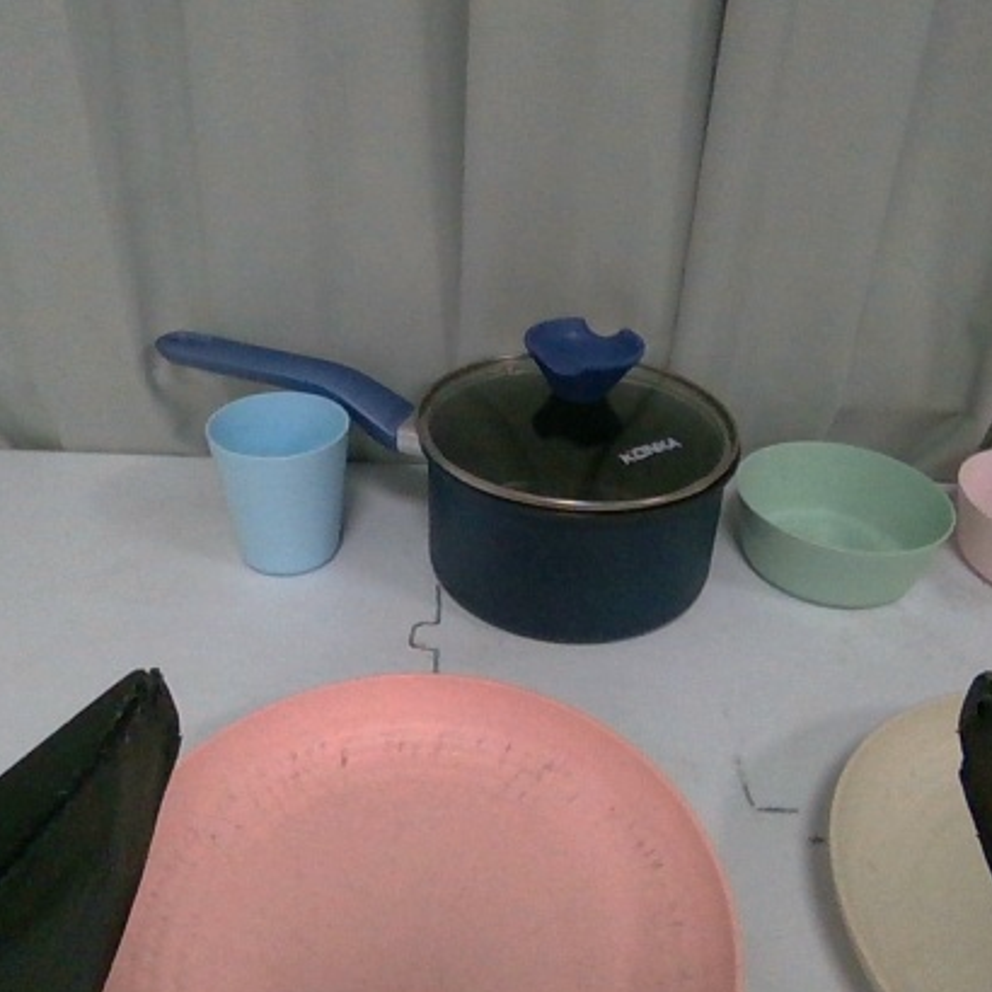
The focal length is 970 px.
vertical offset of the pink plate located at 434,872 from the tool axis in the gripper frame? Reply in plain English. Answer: Move 0.256 m down.
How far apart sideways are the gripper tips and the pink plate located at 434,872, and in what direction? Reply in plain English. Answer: 0.018 m to the left.
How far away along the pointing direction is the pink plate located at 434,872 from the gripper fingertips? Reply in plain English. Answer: The pink plate located at 434,872 is 0.174 m ahead.
